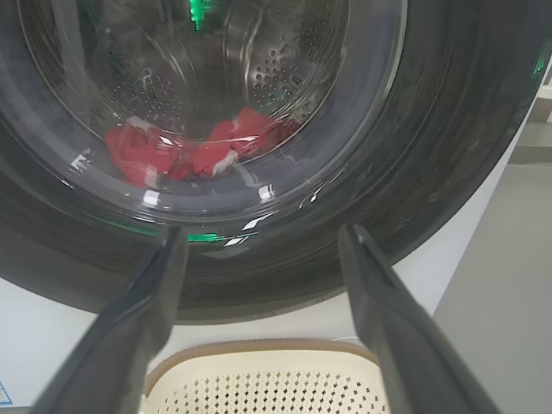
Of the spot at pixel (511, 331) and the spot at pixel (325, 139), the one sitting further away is the spot at pixel (511, 331).
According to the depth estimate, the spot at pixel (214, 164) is 38.9 centimetres from the camera.
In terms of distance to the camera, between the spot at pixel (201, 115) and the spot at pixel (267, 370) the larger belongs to the spot at pixel (267, 370).
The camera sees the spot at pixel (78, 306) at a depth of 33.7 centimetres.
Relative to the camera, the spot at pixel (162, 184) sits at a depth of 36.5 centimetres.
